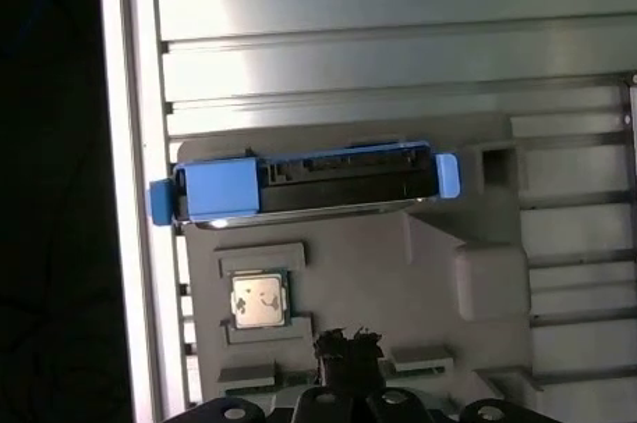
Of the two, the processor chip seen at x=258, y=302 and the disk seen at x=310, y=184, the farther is the processor chip.
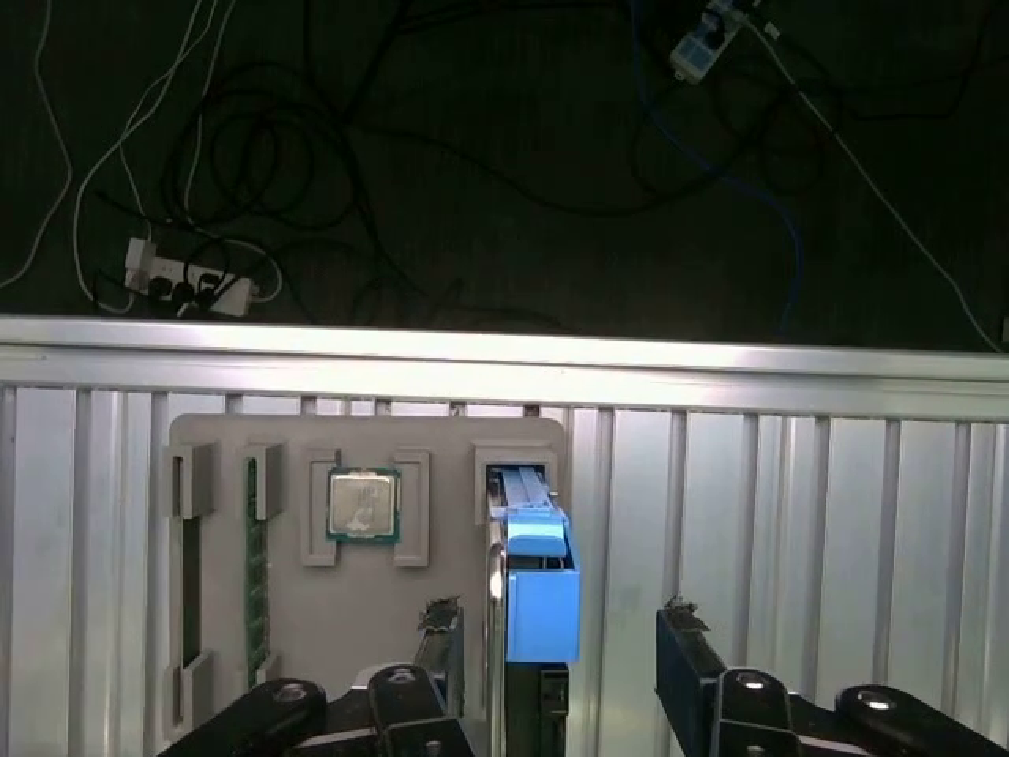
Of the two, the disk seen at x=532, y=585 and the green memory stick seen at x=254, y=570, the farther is the green memory stick.
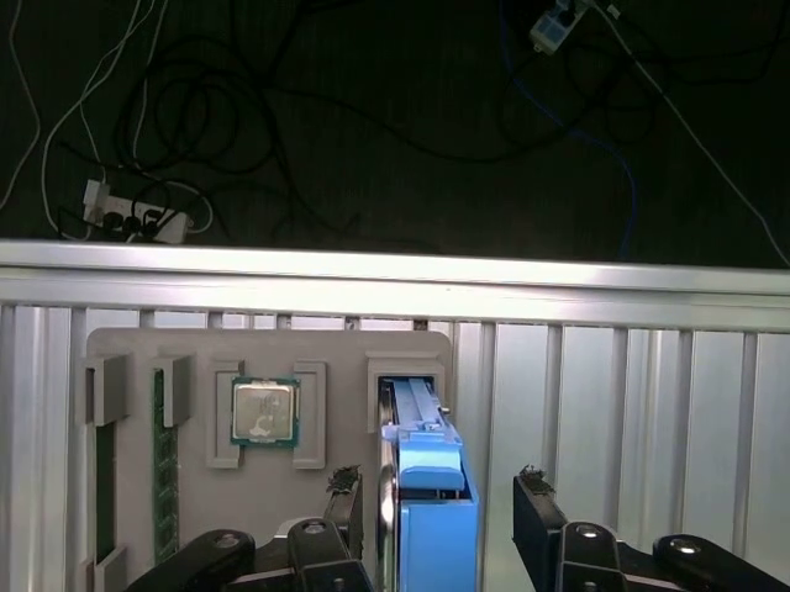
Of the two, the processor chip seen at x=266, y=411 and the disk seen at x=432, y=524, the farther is the processor chip.
